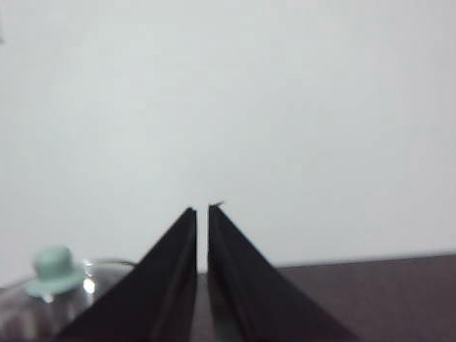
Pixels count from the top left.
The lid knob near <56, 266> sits 28.4 cm from the gripper's fingertips.
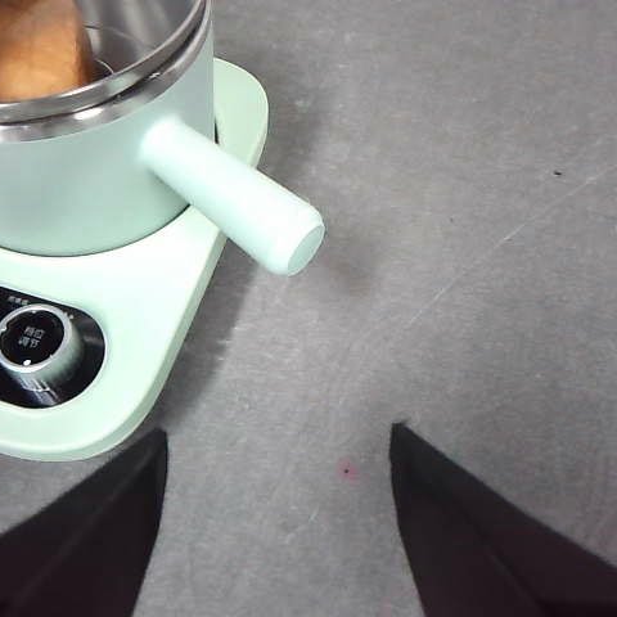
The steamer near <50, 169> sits 17.2 cm from the gripper's fingertips.
